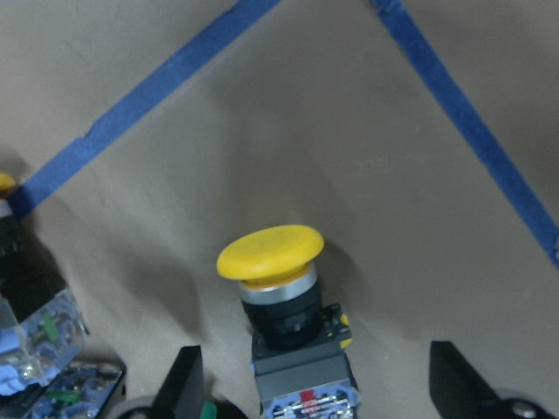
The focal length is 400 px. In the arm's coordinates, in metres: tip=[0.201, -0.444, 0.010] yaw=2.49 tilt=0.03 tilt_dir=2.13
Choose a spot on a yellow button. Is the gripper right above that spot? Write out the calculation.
Yellow button: pixel (280, 250)
Going straight down, the gripper lands at: (313, 356)
Gap right in the picture: about -0.013 m
Gap up in the picture: about 0.047 m
Picture right, in the arm's axes = (cos(yaw), sin(yaw)) = (cos(2.49), sin(2.49)) = (-0.795, 0.606)
Picture up, in the arm's axes = (-sin(yaw), cos(yaw)) = (-0.606, -0.795)
Move = gap right * picture right + gap up * picture up = -0.013 * (-0.795, 0.606) + 0.047 * (-0.606, -0.795) = (-0.018, -0.045) m
Target = tip + move = (0.201, -0.444) + (-0.018, -0.045) = (0.183, -0.489) m
Length of the move = sqrt((-0.018)^2 + (-0.045)^2) = 0.048 m
Lined up (within 0.02 m)? 0.048 >= 0.02, so no
